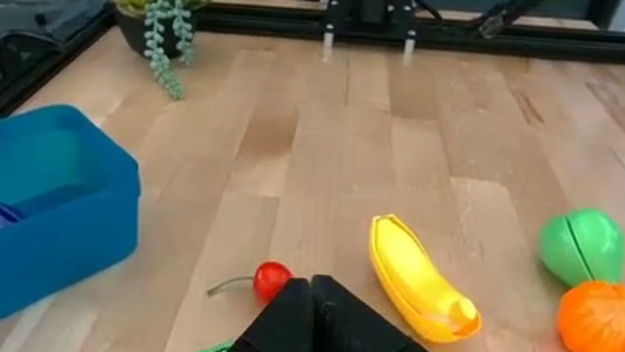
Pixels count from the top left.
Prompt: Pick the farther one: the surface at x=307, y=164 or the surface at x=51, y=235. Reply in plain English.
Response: As for the surface at x=307, y=164 and the surface at x=51, y=235, the farther away is the surface at x=307, y=164.

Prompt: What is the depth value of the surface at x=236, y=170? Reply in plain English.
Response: In this image, the depth of the surface at x=236, y=170 is roughly 16.8 in.

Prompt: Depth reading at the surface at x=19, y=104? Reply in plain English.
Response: Looking through the camera, the surface at x=19, y=104 is about 19.4 in away.

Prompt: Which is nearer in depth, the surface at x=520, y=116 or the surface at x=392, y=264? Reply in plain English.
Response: The surface at x=520, y=116 and the surface at x=392, y=264 differ in depth, and the closer of them is the surface at x=392, y=264.

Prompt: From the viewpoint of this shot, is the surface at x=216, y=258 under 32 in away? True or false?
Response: True.

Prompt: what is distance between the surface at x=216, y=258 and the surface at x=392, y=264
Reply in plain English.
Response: The surface at x=392, y=264 lies at a distance from the surface at x=216, y=258 of about 4.6 in.

